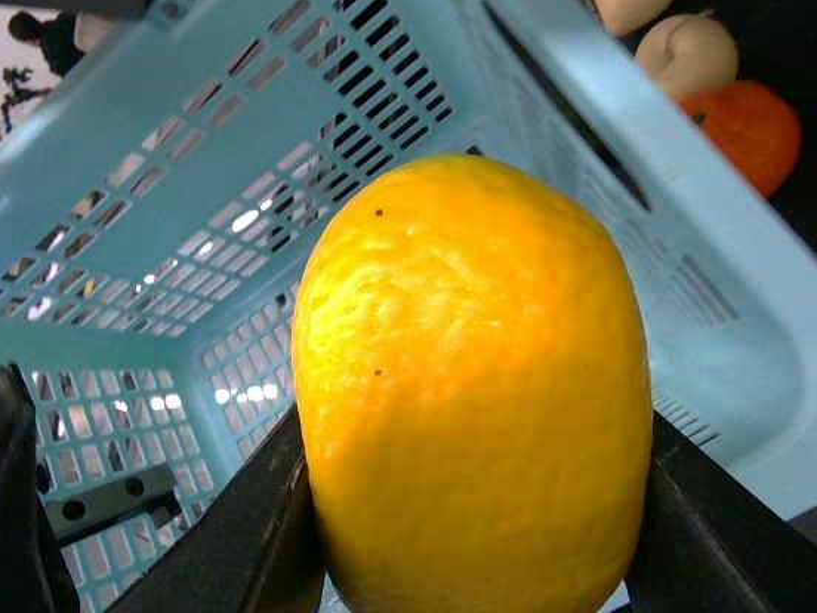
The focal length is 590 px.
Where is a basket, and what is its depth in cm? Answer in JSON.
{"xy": [268, 154], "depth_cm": 33.7}
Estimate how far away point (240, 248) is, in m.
0.39
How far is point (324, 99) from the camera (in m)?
0.32
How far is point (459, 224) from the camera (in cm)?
7.1
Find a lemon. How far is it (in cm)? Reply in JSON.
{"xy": [474, 382], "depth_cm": 6.6}
